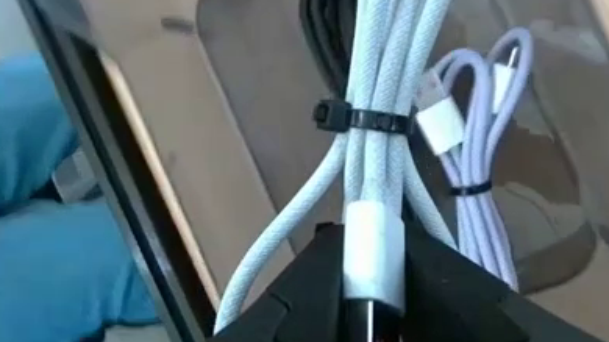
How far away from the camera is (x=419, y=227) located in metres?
0.097

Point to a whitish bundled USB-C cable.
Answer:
(392, 16)

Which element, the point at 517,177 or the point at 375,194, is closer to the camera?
the point at 375,194

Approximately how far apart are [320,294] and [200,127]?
0.167 metres

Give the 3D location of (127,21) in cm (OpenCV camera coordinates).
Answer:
(-8.0, -6.8, 22.8)

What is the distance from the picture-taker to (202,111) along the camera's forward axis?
0.738 ft

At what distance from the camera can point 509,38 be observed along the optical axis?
16.9cm

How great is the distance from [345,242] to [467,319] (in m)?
0.029

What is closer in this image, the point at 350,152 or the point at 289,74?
the point at 350,152

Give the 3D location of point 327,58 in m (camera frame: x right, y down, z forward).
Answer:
(0.008, -0.040, 0.178)

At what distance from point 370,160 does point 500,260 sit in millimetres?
99

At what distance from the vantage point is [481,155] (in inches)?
6.56

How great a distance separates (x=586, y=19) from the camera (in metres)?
0.172

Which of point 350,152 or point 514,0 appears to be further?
point 514,0

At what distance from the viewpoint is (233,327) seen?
0.207 ft

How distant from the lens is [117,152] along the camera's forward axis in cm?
23.4

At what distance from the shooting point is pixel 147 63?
230 millimetres

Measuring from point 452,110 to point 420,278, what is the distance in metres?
0.104
